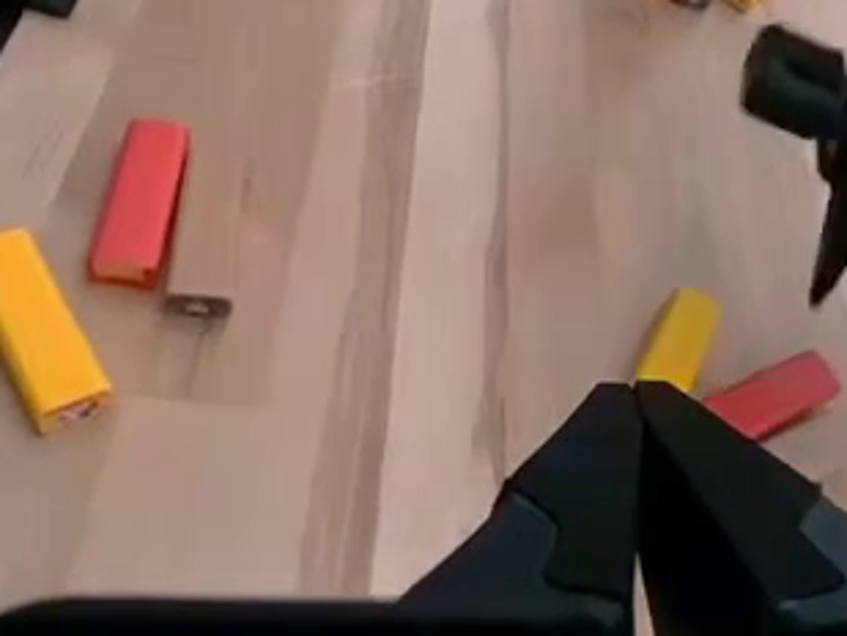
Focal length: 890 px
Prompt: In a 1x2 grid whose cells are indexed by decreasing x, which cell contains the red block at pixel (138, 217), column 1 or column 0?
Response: column 1

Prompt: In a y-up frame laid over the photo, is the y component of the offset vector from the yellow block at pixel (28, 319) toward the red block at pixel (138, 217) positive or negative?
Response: positive

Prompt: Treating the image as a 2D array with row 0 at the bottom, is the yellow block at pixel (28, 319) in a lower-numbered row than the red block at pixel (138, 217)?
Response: yes

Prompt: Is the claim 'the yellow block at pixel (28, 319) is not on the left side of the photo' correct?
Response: no

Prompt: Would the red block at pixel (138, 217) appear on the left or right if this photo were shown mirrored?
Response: right

